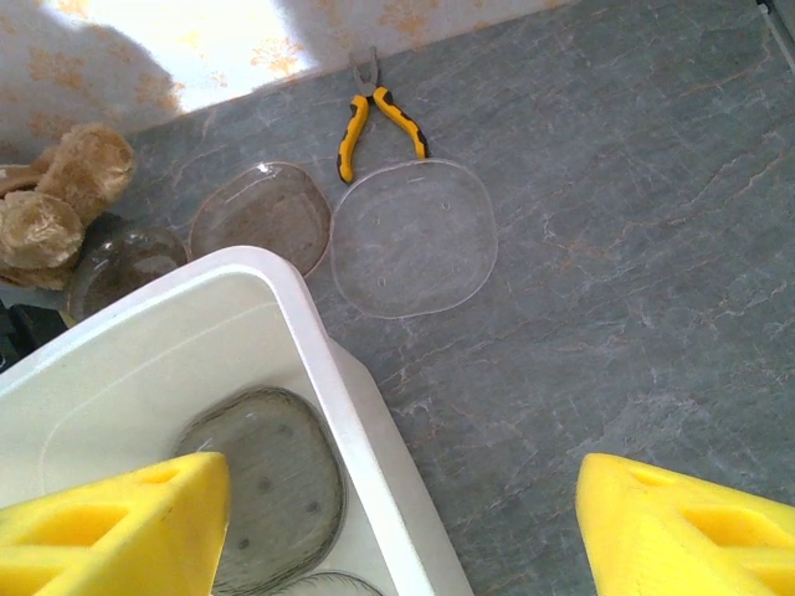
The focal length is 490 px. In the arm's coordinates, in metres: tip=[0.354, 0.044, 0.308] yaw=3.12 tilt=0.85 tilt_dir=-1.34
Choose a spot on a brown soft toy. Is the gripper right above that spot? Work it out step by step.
Brown soft toy: at (59, 216)
Going straight down, the gripper lands at: (510, 476)
Error right in the picture ≈ -0.354 m
Error up in the picture ≈ 0.207 m
Picture right, in the arm's axes = (cos(yaw), sin(yaw)) = (cos(3.12), sin(3.12)) = (-1.000, 0.022)
Picture up, in the arm's axes = (-sin(yaw), cos(yaw)) = (-0.022, -1.000)
Move = error right × picture right + error up × picture up = -0.354 × (-1.000, 0.022) + 0.207 × (-0.022, -1.000) = (0.349, -0.215) m
New position = tip + move = (0.354, 0.044) + (0.349, -0.215) = (0.703, -0.171) m
Distance to move = √(0.349² + (-0.215)²) = 0.410 m
Lined up (within 0.02 m)? 0.410 ≥ 0.02, so no
